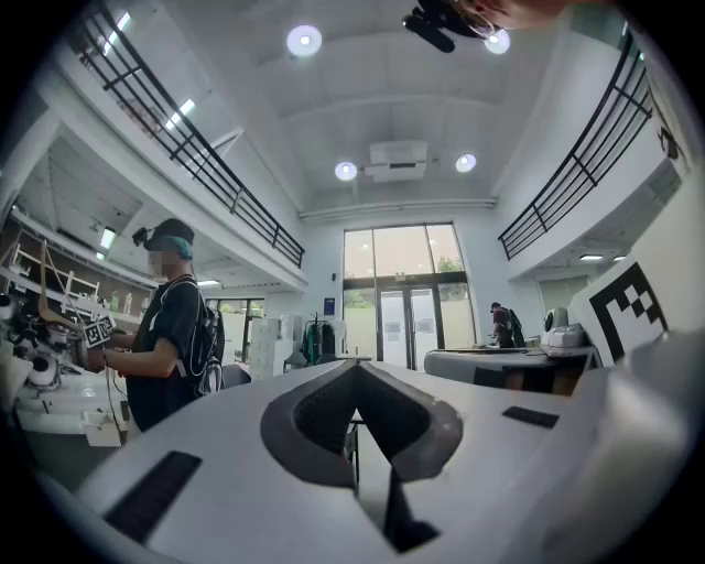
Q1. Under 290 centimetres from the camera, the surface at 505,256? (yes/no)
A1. no

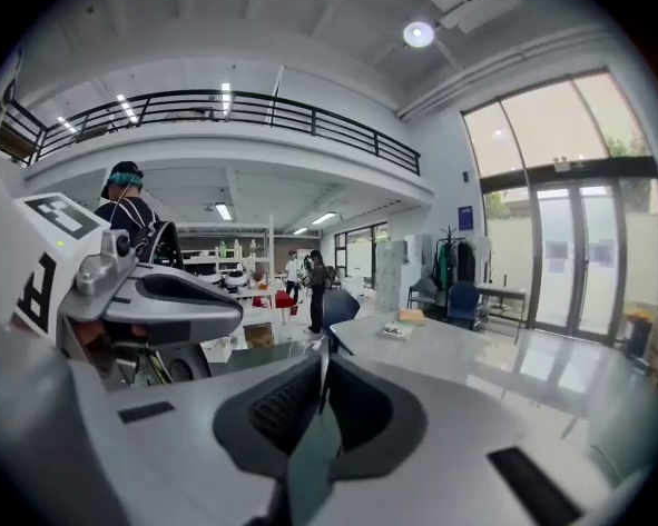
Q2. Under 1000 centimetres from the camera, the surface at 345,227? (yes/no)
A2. yes

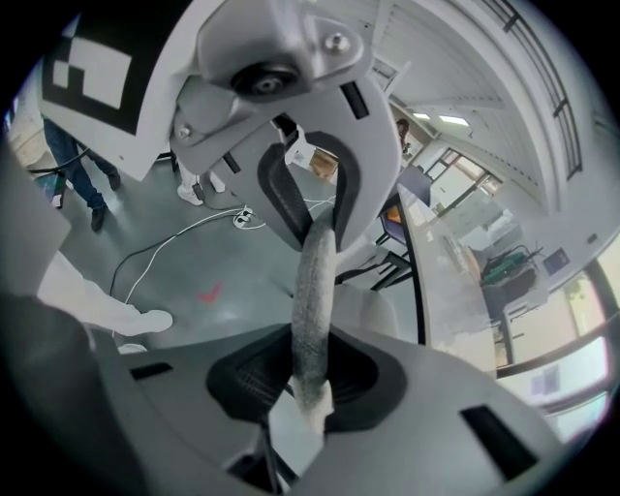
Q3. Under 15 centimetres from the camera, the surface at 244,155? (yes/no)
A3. yes

